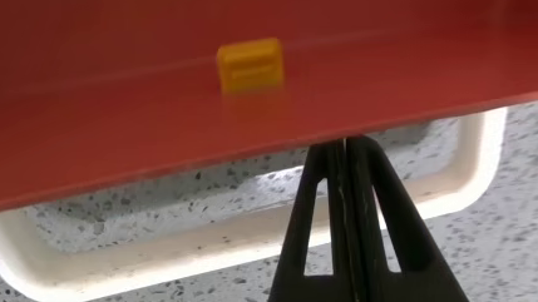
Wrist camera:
the small yellow block near (248, 59) span across:
1.5 cm
deeper object, the red tray near (433, 28) vs the small yellow block near (248, 59):
the red tray
the white handle near (59, 277) camera distance:
11.2 cm
